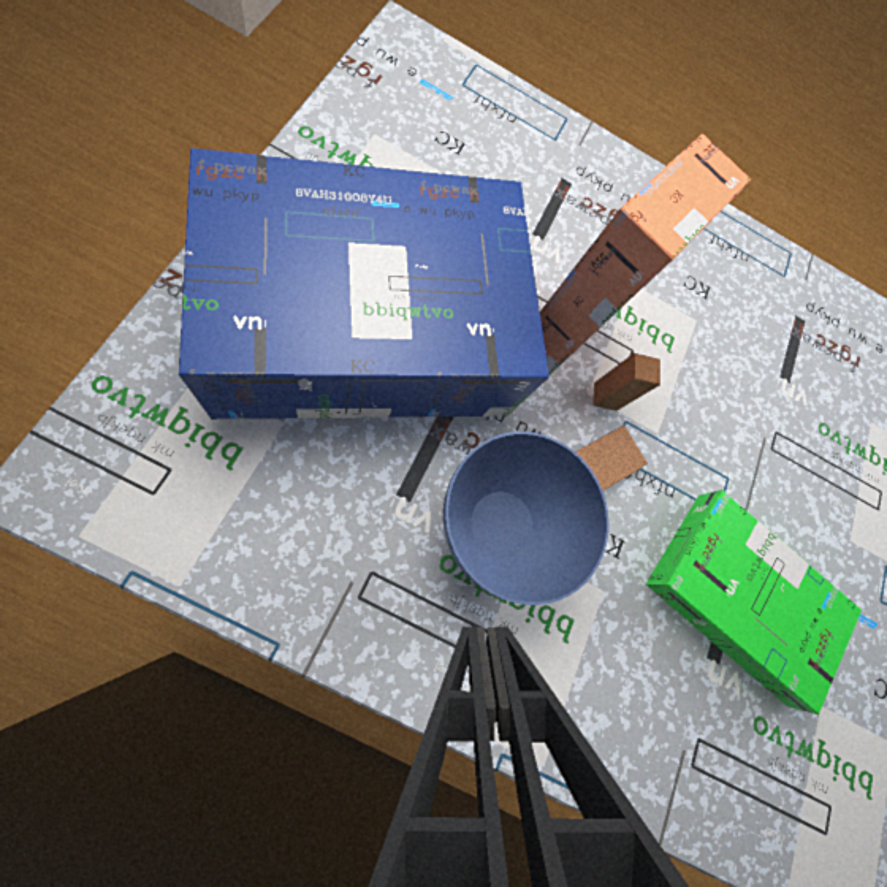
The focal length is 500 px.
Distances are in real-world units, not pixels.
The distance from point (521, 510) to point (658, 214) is 21.4 centimetres.
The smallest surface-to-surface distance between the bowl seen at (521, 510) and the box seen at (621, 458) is 2.9 centimetres.
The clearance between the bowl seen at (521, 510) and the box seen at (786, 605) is 7.2 centimetres.
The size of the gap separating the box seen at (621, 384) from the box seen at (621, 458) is 1.6 centimetres.
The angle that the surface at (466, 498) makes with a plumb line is 44°.
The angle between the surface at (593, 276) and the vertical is 0°.
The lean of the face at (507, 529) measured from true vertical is 90°.
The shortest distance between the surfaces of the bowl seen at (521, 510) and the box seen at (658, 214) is 7.3 centimetres.
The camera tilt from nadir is 20°.
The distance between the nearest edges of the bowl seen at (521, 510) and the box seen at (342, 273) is 3.0 centimetres.
